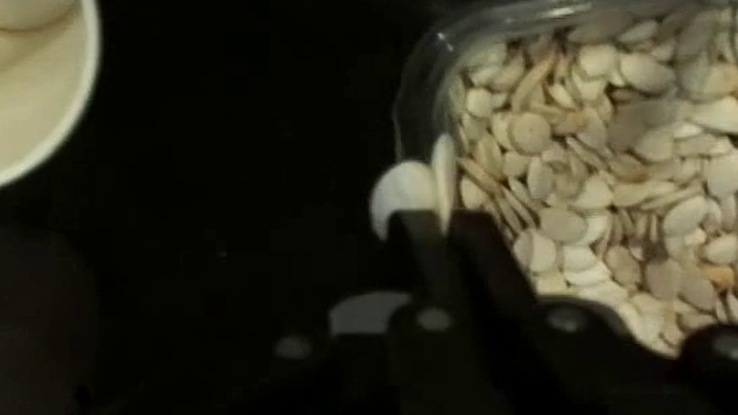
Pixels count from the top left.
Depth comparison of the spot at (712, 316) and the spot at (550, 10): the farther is the spot at (712, 316).
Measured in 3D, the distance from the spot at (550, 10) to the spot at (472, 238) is 0.179 m.
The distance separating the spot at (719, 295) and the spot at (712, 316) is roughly 0.009 m.
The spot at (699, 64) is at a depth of 0.328 m.
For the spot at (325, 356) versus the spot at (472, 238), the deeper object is the spot at (472, 238).
